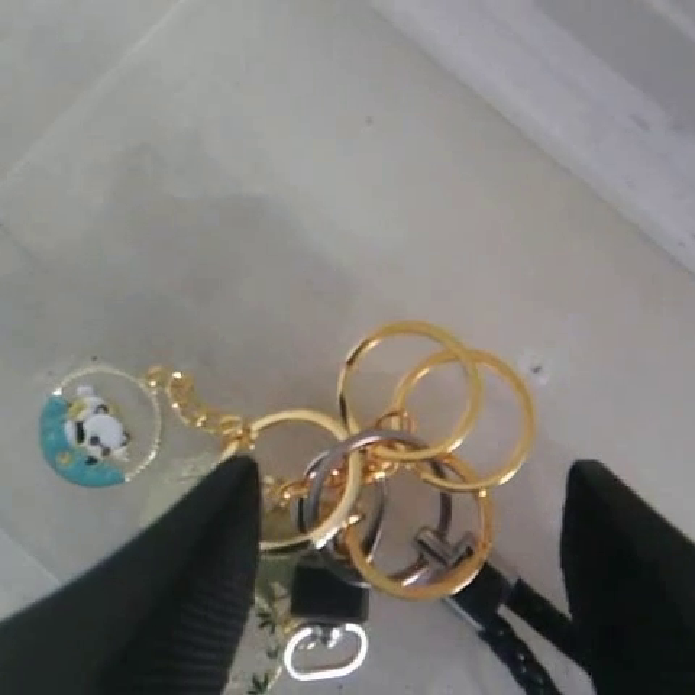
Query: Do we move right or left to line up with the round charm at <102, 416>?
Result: Left
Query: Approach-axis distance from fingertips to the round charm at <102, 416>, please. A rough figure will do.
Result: Around 0.04 m
